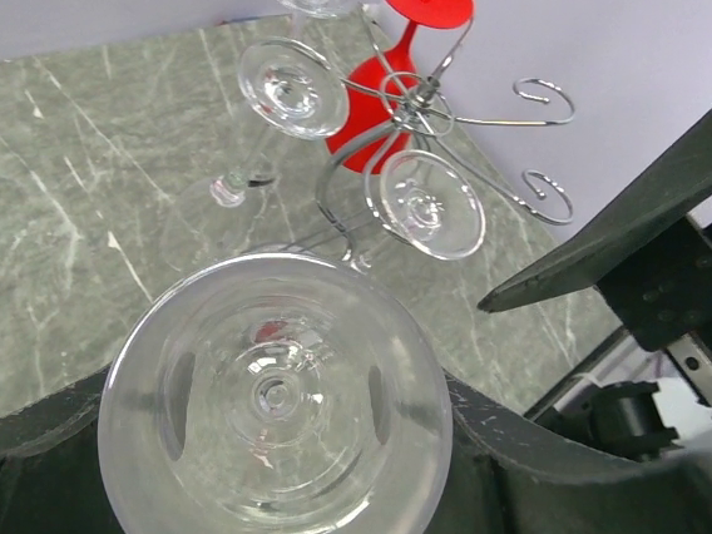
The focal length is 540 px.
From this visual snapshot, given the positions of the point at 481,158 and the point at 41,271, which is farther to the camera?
the point at 481,158

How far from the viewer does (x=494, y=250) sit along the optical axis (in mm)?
817

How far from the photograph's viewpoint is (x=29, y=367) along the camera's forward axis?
0.480 metres

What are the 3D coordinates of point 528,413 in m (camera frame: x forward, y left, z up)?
(0.700, -0.217, -0.185)

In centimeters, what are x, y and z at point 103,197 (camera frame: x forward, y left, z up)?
(59.7, 28.9, 8.0)

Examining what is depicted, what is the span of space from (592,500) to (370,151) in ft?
1.555

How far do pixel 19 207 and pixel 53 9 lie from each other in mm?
258

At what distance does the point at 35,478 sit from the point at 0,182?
61.5cm

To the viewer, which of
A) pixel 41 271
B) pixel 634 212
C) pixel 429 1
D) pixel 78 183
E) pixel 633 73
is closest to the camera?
pixel 634 212

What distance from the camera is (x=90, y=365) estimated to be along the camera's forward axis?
50.4 centimetres

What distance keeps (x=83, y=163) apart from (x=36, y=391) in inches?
10.73

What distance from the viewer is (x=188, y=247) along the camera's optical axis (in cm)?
61.1

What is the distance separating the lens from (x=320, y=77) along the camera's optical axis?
0.319 m

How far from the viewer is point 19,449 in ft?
0.215

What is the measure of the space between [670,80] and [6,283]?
0.818 meters

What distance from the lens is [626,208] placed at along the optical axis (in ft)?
0.688

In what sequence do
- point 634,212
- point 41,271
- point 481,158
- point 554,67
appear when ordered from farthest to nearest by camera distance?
1. point 481,158
2. point 554,67
3. point 41,271
4. point 634,212

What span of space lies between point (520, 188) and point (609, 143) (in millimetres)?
156

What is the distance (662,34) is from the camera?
0.714 metres

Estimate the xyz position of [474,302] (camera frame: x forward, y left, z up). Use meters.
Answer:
(0.748, -0.158, -0.049)

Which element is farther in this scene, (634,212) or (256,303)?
(634,212)

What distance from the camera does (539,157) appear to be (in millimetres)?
897

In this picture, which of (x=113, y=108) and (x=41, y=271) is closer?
(x=41, y=271)
